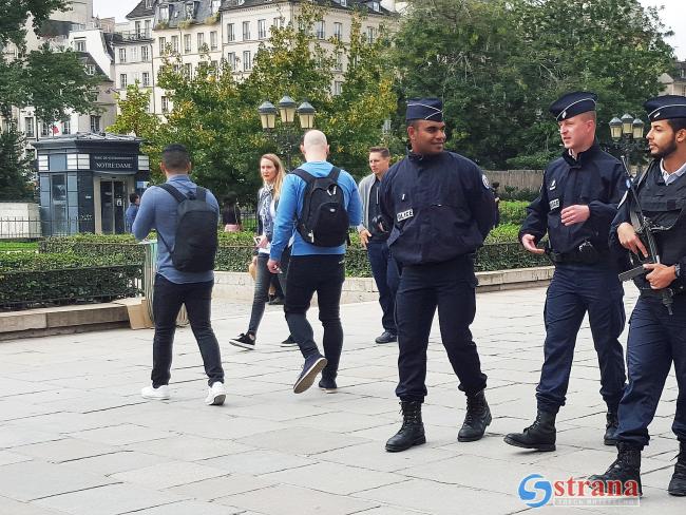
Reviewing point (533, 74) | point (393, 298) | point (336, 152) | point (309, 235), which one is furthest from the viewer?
point (533, 74)

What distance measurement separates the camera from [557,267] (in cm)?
690

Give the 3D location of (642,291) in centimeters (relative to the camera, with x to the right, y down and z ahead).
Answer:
(143, 16, 583)

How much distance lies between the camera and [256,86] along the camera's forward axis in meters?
37.6

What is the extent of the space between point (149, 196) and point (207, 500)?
3373mm

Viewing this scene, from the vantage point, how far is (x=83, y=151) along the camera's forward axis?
110 feet

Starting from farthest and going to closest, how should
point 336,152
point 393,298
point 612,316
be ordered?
point 336,152 > point 393,298 > point 612,316

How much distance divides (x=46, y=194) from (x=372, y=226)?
24.0m

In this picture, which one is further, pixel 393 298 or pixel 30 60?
pixel 30 60

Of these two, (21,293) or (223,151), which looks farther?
(223,151)

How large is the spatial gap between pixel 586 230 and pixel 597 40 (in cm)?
5397

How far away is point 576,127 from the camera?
6.74 metres

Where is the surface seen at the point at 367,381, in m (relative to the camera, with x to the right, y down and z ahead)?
(0.20, 0.99, 9.70)

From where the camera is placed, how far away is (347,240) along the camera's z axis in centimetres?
986

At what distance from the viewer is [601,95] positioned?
53781 millimetres

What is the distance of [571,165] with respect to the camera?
22.5ft

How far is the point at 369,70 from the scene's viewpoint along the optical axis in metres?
39.8

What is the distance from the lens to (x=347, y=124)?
3709cm

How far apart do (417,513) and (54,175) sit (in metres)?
30.2

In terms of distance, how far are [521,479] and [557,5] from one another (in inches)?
2177

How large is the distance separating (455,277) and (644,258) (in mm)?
1417

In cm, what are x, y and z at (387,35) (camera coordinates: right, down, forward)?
(202, -998, 5484)

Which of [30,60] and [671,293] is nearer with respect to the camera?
[671,293]
